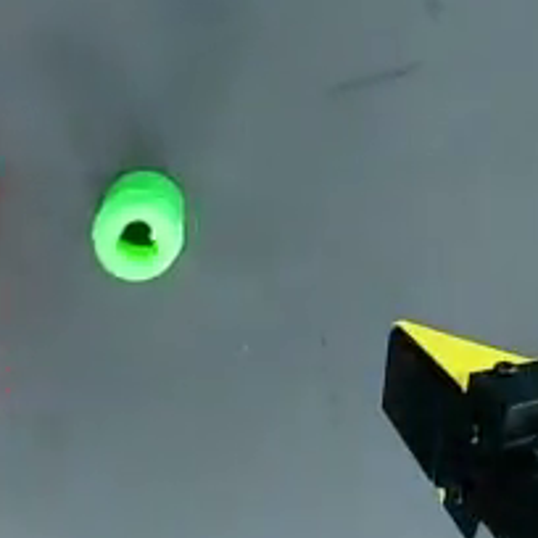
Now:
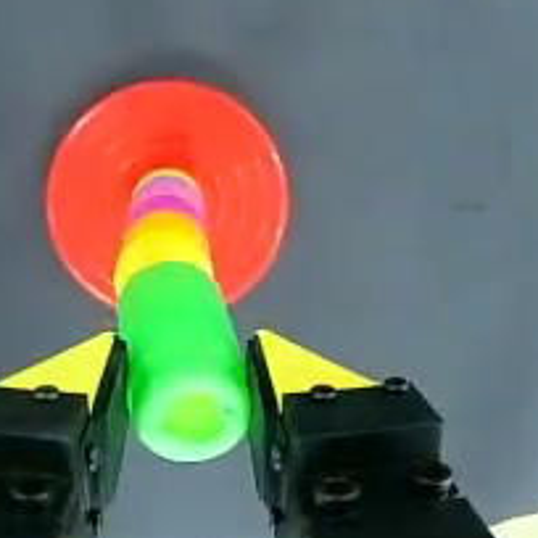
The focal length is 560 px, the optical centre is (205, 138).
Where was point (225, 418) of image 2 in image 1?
moved
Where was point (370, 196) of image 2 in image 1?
[113, 136]
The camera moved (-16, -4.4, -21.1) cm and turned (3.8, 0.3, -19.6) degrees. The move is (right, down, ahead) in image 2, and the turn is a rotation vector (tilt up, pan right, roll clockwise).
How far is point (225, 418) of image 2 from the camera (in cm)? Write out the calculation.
Match in image 1: it moved, so can't triangulate
Depth by eye ≈ 10.2 cm
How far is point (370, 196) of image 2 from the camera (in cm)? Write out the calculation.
Match in image 1: (113, 136)
Lens distortion: too large to triangulate
Depth by eye ≈ 41.2 cm
